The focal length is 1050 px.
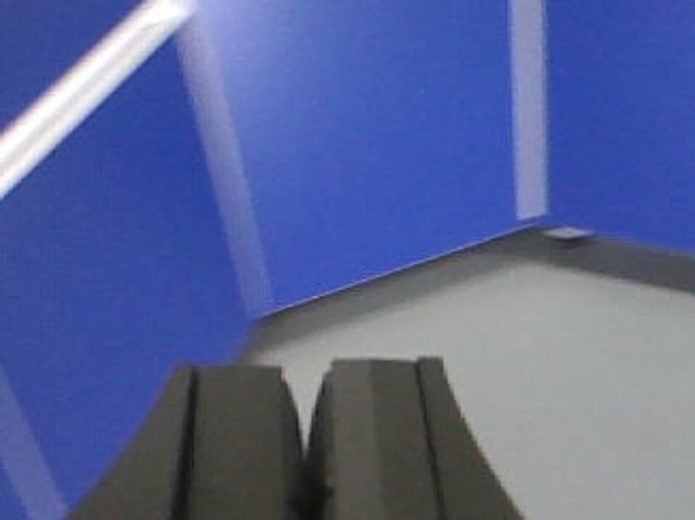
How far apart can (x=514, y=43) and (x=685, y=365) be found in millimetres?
425

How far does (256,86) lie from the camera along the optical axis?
3.589ft

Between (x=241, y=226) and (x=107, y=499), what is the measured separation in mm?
1109

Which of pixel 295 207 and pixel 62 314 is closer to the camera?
pixel 62 314

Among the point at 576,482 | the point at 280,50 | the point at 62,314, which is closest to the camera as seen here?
the point at 62,314

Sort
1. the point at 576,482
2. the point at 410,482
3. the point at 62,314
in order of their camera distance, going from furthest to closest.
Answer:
the point at 576,482 → the point at 62,314 → the point at 410,482

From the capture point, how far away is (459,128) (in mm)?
1228

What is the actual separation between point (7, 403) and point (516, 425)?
592 mm

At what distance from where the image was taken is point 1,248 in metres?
0.824

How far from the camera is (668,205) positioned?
125.1cm

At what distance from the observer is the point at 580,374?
1.261 meters

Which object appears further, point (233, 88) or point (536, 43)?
point (536, 43)

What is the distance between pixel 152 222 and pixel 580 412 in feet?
1.763

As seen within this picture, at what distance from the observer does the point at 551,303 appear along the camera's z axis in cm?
134.9

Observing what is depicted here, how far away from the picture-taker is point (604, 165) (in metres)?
1.247

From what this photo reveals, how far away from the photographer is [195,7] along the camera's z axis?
1.012 metres

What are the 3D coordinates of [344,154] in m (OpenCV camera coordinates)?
(-0.003, -0.121, 1.195)

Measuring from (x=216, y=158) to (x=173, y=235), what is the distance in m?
0.105

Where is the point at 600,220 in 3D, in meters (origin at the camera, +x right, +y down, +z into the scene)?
(0.313, -0.050, 1.308)

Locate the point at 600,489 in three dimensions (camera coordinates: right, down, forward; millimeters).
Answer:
(267, 241, 1146)

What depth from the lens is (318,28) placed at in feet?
3.530

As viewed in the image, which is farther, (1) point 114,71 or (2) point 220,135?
(2) point 220,135

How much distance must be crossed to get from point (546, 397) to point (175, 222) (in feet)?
1.581
